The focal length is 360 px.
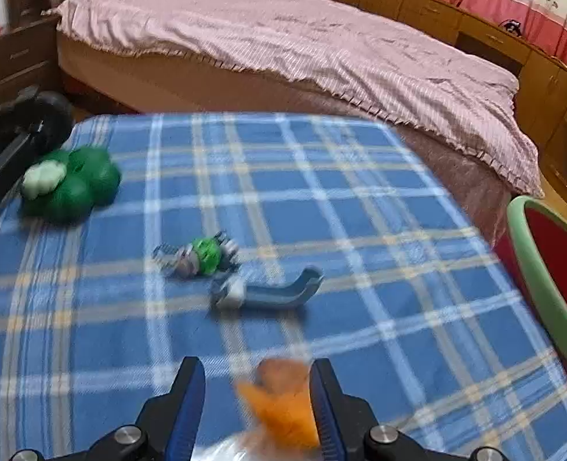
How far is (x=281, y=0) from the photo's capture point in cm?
178.0

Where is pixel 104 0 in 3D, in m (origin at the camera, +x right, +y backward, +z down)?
(-0.812, -1.285, -1.136)

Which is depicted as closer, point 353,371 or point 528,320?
point 353,371

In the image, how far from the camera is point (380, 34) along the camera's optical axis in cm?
141.3

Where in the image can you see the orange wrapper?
[280, 405]

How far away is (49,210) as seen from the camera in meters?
0.245

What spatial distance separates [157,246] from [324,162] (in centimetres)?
20.6

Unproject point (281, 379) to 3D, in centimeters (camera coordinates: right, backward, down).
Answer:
(-0.1, -17.8, 7.9)

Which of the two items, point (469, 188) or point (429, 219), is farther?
point (469, 188)

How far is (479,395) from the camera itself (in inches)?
8.18

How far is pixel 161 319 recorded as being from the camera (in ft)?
0.705

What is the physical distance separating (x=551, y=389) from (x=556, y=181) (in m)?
2.433

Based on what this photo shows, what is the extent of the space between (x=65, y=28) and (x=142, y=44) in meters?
0.576

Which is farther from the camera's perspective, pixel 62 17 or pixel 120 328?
pixel 62 17

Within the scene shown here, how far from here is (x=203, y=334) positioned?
8.38 inches

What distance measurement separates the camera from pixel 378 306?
0.253 metres

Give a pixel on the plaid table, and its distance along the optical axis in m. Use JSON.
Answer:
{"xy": [33, 345], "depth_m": 0.180}

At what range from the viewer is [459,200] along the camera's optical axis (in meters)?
0.758

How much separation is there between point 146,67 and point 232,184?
1006 mm
